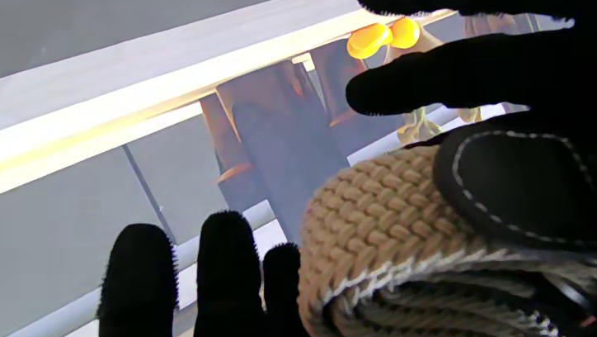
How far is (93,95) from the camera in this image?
1.114 ft

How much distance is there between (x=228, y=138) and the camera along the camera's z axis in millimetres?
378

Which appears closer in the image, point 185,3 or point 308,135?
point 185,3

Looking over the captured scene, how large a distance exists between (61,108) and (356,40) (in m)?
0.259

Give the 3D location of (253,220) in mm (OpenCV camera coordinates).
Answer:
(-36, 43, 381)

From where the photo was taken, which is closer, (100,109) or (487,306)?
(487,306)

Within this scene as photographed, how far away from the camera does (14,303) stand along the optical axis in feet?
1.024

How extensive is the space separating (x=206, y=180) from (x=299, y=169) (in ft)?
0.267

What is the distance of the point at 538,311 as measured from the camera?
101 mm

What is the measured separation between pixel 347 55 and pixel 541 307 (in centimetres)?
35.9

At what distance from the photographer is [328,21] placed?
1.397 ft

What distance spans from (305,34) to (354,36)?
52 mm

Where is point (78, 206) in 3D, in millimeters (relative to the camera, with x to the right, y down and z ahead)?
(-154, 27, 331)

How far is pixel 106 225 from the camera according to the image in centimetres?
33.8

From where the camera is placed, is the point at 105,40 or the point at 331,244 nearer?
the point at 331,244

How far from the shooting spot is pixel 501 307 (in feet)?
0.327

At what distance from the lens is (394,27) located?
17.95 inches

